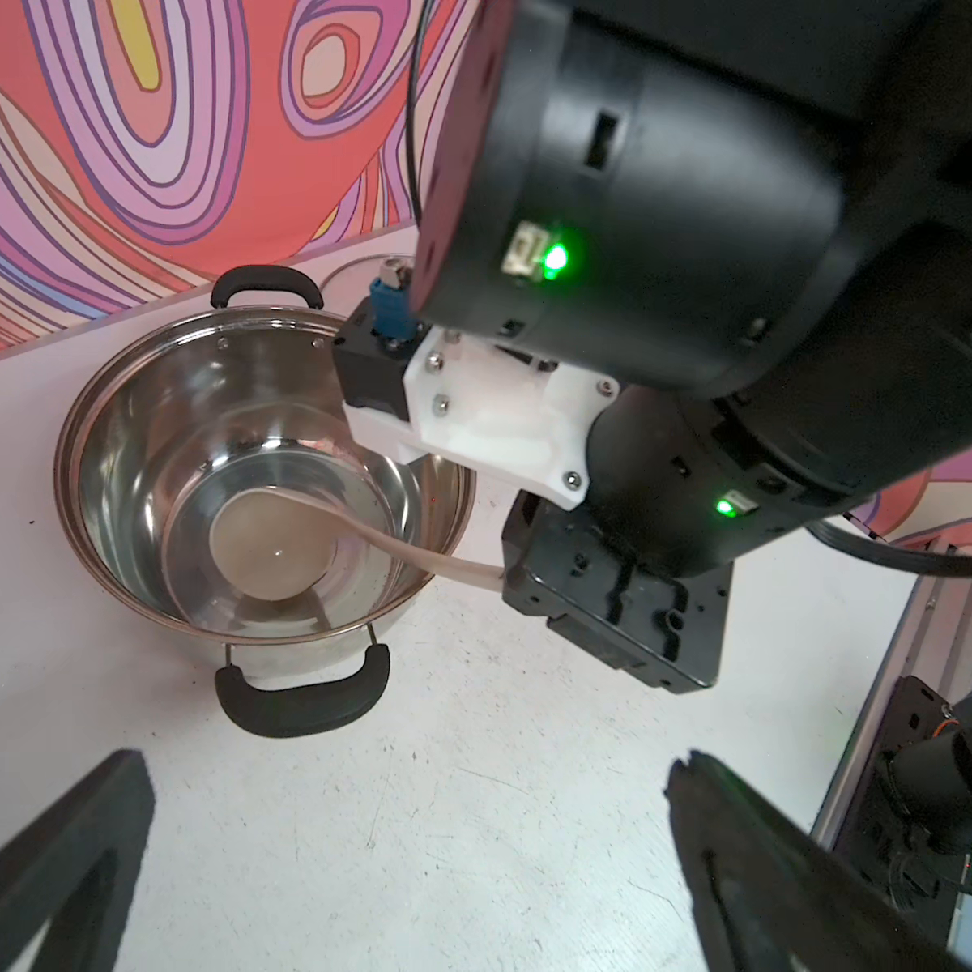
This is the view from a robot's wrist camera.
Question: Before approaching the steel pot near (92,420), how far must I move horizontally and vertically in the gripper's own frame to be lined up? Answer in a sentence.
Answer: To center the steel pot near (92,420) on the tool axis, the gripper moves 19.1 cm to the left and 3.1 cm down.

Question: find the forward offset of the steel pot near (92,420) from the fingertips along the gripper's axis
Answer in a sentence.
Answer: The forward distance from the fingertips along the approach axis to the steel pot near (92,420) is 24.2 cm.

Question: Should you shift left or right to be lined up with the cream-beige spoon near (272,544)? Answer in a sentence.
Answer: From the hand's current position, the cream-beige spoon near (272,544) is to the left.

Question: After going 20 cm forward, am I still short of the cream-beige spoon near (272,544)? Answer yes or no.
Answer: yes

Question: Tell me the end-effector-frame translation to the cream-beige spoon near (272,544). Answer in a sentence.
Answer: The fingertips will meet the cream-beige spoon near (272,544) after a gripper-frame move of 11.2 cm to the left, 15.6 cm down and 30.6 cm forward.

